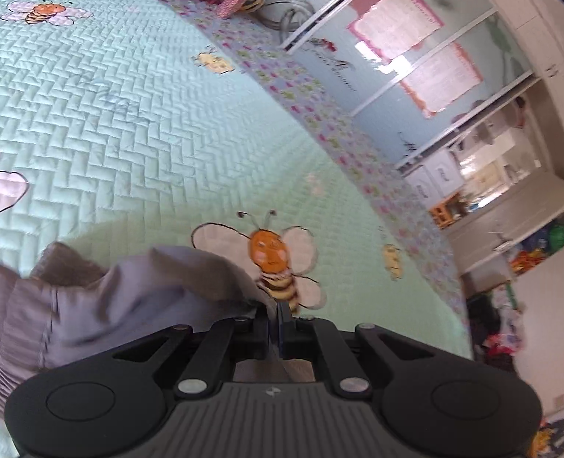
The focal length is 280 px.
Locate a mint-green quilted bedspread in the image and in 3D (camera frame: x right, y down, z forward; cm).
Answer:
[136,136], at (-15.9, -10.4, 26.2)

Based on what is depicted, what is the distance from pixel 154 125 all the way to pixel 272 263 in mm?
220

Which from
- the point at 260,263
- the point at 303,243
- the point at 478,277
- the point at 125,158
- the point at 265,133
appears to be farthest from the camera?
the point at 478,277

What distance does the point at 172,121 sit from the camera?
1.039ft

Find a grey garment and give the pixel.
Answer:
[103,299]

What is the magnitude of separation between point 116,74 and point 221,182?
223mm

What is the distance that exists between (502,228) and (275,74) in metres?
2.584

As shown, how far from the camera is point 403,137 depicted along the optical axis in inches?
76.19

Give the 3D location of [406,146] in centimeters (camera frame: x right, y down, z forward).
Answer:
(99.5, -66.6, 196.5)

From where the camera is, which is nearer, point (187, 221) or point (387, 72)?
point (187, 221)

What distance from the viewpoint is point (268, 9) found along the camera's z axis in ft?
5.351

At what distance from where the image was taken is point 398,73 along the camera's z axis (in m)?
1.663

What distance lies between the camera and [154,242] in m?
0.220

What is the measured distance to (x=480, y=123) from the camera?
1.777m

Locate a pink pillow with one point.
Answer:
(227,3)

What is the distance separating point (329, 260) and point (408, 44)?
1.977 meters

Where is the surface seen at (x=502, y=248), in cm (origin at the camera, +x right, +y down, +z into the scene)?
(200.6, 15.2, 189.1)

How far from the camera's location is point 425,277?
2.435ft

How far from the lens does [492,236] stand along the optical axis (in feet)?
6.901

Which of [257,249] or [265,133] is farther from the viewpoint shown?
[265,133]
